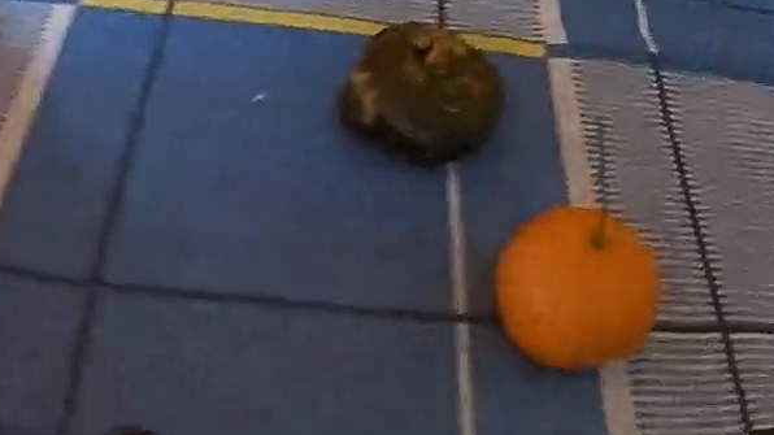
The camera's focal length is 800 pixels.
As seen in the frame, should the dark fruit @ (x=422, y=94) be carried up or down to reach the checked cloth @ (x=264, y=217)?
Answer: down
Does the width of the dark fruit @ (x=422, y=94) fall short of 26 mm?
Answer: no
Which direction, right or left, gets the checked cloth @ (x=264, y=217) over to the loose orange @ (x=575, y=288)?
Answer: right
